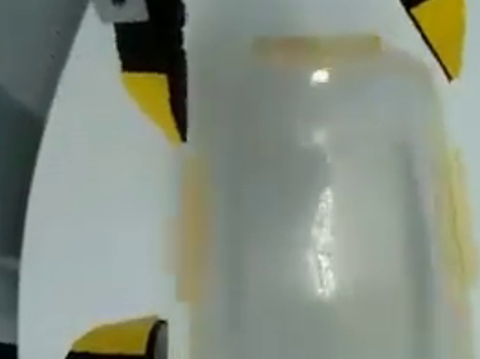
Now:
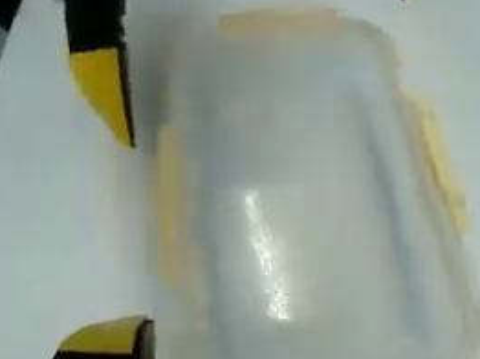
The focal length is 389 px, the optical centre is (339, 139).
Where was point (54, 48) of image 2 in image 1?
out of view
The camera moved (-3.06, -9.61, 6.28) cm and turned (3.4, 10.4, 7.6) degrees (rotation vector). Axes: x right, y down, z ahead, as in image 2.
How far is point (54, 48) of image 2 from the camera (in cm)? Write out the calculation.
In image 1: out of view, so can't triangulate
Depth by eye ≈ 24.3 cm
